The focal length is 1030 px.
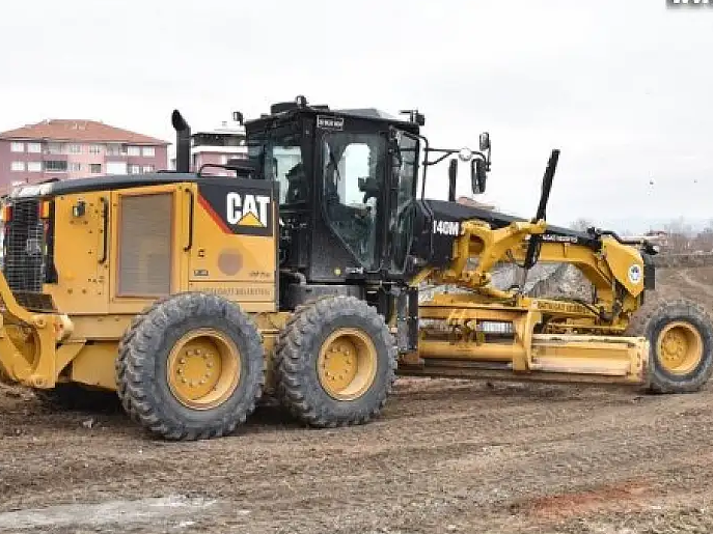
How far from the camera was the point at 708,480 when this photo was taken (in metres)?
6.31

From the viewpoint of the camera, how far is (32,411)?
9.15 metres

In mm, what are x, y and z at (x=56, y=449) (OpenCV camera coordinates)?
(-2063, 1261, 7274)

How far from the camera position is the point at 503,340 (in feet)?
32.9

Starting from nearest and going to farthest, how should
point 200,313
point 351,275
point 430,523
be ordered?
point 430,523
point 200,313
point 351,275

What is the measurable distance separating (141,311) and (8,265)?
137 centimetres

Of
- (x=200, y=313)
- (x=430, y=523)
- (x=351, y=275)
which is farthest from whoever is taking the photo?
(x=351, y=275)

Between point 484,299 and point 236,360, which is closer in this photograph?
point 236,360

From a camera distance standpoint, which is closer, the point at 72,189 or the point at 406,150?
the point at 72,189

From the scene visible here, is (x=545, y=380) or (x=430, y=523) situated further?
(x=545, y=380)

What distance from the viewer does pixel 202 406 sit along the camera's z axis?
773cm

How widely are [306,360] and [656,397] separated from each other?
408 cm

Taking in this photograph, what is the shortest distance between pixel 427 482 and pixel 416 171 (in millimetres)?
4058

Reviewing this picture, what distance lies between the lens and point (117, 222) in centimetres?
795

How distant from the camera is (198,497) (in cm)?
598

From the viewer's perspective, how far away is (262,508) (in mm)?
5734

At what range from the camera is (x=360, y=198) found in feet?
30.6

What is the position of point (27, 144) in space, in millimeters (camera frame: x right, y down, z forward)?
(-25172, -9406, 81095)

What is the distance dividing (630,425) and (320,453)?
280 cm

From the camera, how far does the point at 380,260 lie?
946cm

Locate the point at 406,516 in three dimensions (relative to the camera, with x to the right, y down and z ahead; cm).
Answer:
(27, 135, 554)

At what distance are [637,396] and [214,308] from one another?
4854 mm

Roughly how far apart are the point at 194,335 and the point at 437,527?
2951 millimetres
